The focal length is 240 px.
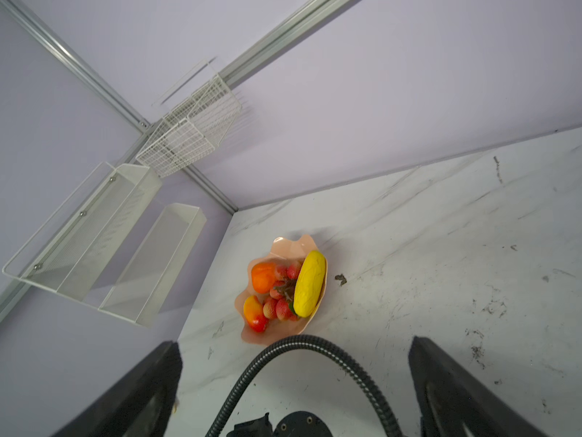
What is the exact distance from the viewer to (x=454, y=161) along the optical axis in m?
0.54

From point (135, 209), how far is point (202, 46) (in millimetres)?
407

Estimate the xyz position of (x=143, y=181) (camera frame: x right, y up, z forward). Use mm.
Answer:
(-384, 90, 639)

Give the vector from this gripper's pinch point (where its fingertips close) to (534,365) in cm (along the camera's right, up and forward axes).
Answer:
(31.1, -12.7, 21.9)

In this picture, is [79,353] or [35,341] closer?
[35,341]

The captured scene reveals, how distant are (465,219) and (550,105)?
248 millimetres

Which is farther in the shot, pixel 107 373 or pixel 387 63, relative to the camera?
pixel 107 373

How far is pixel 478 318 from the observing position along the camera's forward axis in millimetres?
372

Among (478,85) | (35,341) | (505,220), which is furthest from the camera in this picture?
(35,341)

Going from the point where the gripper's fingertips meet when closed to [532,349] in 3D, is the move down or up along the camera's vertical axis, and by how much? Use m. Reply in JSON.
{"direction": "down", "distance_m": 0.112}

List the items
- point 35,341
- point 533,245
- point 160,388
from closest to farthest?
point 160,388 < point 533,245 < point 35,341

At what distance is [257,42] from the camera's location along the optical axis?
484mm

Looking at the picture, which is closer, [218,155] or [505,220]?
[505,220]

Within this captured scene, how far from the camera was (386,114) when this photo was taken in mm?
545

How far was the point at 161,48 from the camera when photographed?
0.56 m

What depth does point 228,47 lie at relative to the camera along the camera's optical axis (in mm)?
515

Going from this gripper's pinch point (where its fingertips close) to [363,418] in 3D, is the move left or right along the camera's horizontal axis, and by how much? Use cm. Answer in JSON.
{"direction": "right", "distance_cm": 11.3}

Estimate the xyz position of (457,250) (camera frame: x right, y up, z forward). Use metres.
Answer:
(0.299, -0.053, 0.440)

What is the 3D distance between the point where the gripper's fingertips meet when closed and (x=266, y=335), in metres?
0.48

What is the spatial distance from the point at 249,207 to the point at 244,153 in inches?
10.26

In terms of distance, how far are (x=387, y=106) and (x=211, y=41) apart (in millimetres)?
402

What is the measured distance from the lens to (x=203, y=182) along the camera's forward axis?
93.6cm

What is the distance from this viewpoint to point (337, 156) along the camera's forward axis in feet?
2.22

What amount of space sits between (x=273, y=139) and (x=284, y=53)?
0.748 ft

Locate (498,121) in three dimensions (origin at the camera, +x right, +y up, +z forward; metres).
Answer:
(0.423, 0.185, 0.492)

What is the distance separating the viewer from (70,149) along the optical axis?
2.125ft

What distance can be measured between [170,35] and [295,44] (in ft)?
0.93
